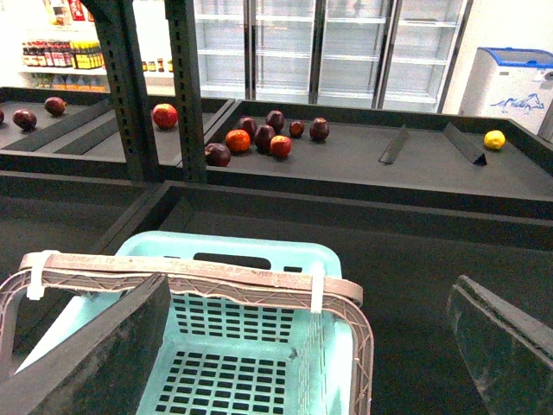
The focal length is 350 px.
| the surface at (79, 146) z distance from camera | 1230 mm. |
| the surface at (166, 300) z distance from camera | 98 mm. |
| camera-nearest of the surface at (113, 367) and the surface at (309, 275) | The surface at (113, 367). |
| 3D distance between the surface at (79, 146) and the surface at (309, 275) | 1246 mm. |
